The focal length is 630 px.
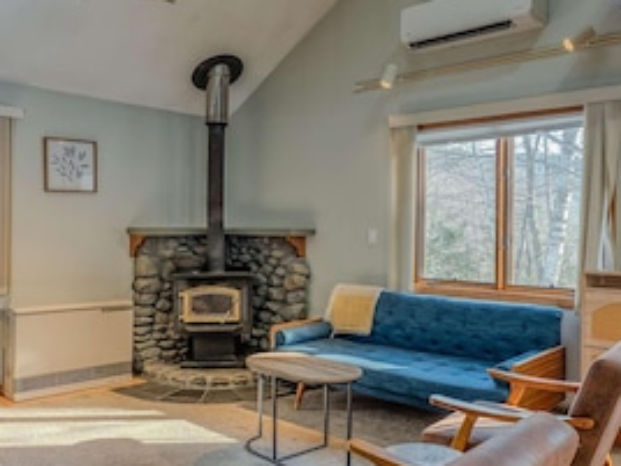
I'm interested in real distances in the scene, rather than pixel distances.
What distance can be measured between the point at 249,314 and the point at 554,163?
8.81ft

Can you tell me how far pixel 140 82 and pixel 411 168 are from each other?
7.68ft

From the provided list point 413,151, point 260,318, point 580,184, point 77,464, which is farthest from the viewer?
point 260,318

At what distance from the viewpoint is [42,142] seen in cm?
488

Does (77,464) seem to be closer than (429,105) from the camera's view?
Yes

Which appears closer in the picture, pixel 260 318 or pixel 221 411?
pixel 221 411

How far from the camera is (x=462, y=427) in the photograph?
2.49 m

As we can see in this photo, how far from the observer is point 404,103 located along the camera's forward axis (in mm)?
4807

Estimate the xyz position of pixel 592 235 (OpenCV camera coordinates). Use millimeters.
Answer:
(1718, 13, 3814)

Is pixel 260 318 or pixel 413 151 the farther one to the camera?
pixel 260 318

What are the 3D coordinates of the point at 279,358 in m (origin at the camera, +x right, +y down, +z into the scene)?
(-0.19, 0.75, 3.80)

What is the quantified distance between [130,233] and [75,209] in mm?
481

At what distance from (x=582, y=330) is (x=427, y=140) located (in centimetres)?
185

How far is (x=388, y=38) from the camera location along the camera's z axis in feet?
16.1

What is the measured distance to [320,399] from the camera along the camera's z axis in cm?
451

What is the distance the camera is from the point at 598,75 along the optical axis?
3.85 meters

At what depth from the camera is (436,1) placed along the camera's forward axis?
4434 millimetres

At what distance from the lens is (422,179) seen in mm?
4849

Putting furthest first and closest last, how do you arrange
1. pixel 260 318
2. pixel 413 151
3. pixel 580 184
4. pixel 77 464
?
pixel 260 318, pixel 413 151, pixel 580 184, pixel 77 464

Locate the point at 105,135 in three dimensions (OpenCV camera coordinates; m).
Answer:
(-1.71, -0.82, 5.27)

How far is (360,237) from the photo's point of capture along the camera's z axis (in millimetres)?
5079

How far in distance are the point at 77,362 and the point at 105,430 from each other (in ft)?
3.75

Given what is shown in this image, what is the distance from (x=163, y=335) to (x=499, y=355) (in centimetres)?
286
